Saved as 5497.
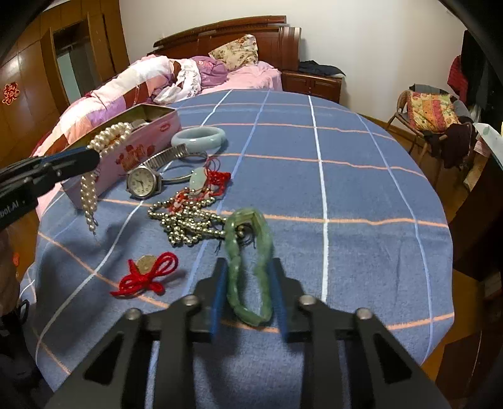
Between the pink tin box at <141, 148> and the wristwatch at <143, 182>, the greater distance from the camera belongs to the pink tin box.
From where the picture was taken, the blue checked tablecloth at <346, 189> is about 16.8 centimetres away.
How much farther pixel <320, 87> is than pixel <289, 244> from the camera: 113.3 centimetres.
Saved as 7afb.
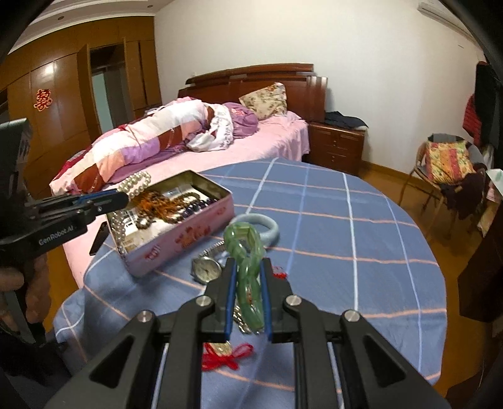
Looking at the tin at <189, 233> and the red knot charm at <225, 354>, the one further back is the tin.
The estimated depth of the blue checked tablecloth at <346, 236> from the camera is 26.7 centimetres.
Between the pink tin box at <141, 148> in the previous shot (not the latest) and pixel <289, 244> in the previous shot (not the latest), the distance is 22.3 centimetres.
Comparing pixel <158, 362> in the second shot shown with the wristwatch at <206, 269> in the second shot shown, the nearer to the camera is pixel <158, 362> in the second shot shown.
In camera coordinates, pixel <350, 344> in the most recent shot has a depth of 4.7 centimetres.
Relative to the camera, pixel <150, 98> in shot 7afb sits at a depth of 248.5 centimetres.
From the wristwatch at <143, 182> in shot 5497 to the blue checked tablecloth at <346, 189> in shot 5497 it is 20.8 centimetres.
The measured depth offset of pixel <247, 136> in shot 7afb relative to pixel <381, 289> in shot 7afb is 107.5 centimetres.
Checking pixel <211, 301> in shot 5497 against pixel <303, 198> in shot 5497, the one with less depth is pixel <211, 301> in shot 5497.
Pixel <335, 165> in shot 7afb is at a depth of 160.1 centimetres.
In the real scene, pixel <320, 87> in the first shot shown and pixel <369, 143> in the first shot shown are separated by 149.9 centimetres, point to point.
